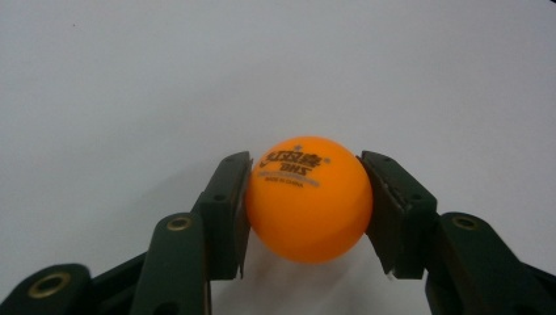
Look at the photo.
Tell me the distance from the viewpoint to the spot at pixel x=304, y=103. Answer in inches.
6.4 in

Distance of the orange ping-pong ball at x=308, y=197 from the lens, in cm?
6.3 cm

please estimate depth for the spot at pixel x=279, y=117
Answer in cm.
15.5 cm

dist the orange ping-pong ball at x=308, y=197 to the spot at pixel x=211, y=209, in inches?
0.9 in

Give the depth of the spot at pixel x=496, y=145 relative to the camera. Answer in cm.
16.9 cm

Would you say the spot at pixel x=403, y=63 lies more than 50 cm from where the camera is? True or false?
False

